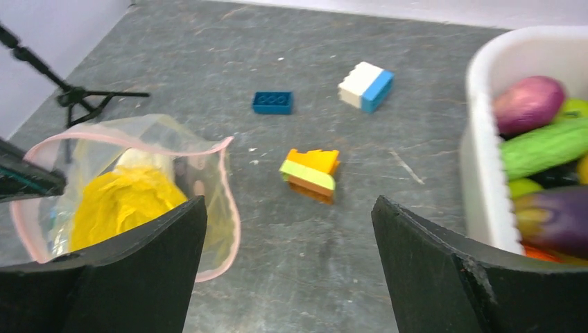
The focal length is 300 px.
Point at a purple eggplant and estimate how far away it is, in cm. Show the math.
Location: (552, 209)
Edges: (550, 189), (550, 249)
Apparent size = 249 − 189 = 60 px
True size ≈ 5.2 cm
Depth = focal length × true size / apparent size = 300 × 5.2 / 60 = 26.0 cm
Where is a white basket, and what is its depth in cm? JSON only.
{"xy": [537, 50], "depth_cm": 31.8}
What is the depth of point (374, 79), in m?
0.462
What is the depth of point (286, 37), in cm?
59.2
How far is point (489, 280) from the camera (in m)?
0.062
